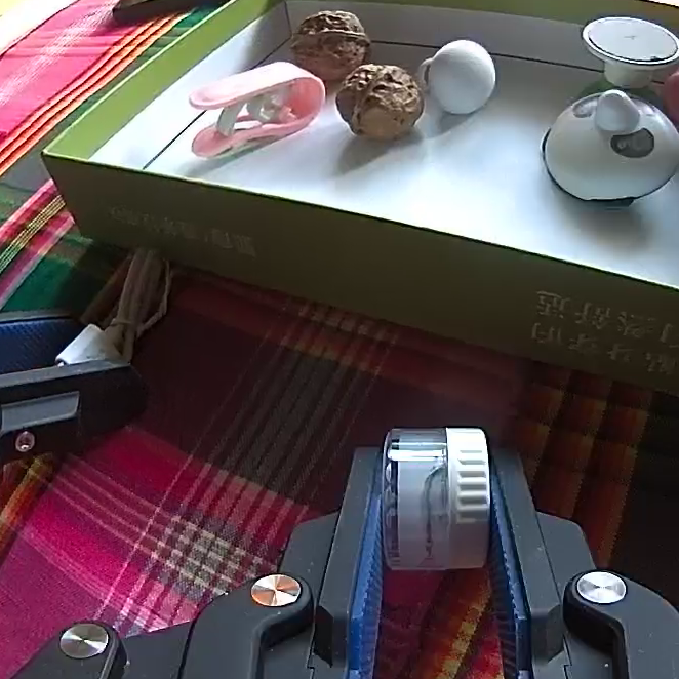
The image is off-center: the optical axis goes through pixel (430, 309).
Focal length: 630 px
**The camera defines the axes x right, y forward, z up. What's the position of the jar relative to it in cm?**
0.2, 10.4, -3.2

